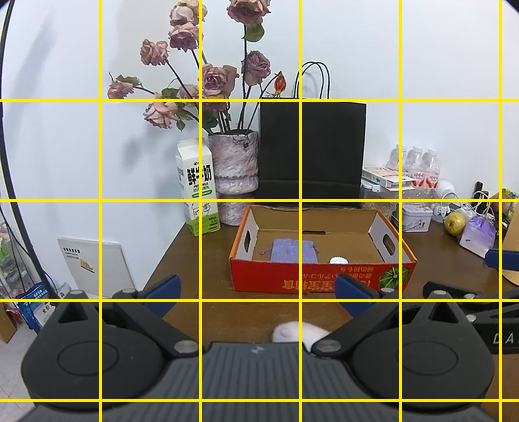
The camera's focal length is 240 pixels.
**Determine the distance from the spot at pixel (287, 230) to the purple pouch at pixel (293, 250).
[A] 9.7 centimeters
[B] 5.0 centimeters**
A

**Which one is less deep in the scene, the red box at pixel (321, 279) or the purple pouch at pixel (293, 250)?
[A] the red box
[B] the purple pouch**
A

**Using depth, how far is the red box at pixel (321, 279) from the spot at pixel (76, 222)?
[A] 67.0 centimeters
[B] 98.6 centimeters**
B

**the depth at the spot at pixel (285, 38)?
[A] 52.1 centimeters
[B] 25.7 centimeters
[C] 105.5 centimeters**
A

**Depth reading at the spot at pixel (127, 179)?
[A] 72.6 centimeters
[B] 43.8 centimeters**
A

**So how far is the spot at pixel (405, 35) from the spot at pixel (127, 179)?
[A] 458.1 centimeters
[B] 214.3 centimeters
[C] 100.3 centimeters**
C

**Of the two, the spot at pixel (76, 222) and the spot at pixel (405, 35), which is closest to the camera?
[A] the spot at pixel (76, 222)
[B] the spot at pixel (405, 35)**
B

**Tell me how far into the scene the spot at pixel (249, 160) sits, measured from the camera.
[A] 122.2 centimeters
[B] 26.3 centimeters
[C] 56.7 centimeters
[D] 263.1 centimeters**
C

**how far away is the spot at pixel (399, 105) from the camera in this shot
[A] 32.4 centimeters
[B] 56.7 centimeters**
B

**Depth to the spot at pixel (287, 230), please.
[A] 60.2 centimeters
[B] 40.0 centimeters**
A

